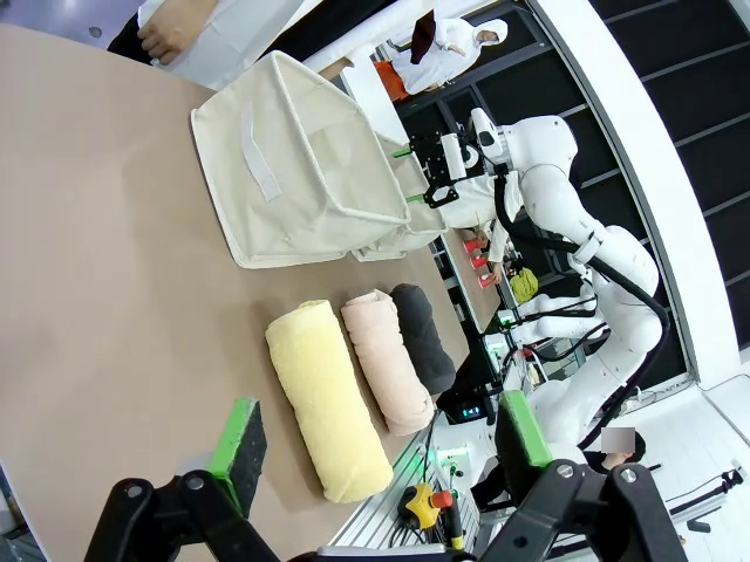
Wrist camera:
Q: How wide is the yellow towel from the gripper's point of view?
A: Approximately 2.9 inches
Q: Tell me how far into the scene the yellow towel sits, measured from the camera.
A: Approximately 16.7 inches
